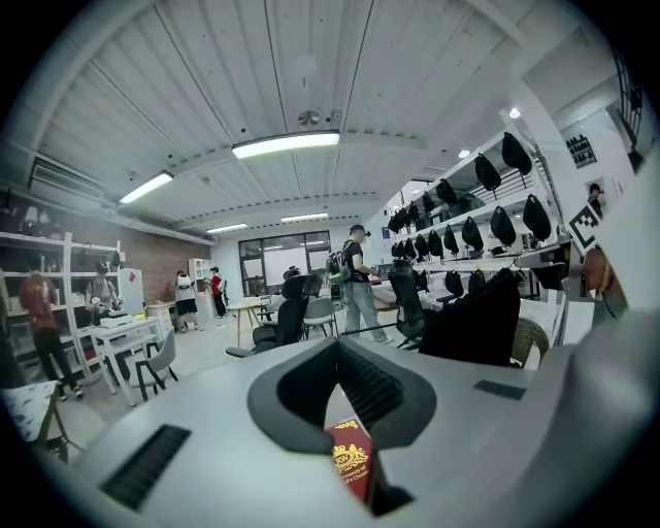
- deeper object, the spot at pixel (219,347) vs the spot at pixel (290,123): the spot at pixel (219,347)
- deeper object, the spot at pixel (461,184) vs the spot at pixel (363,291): the spot at pixel (363,291)
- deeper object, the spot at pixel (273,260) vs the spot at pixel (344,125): the spot at pixel (273,260)
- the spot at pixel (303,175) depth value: 2.67 m
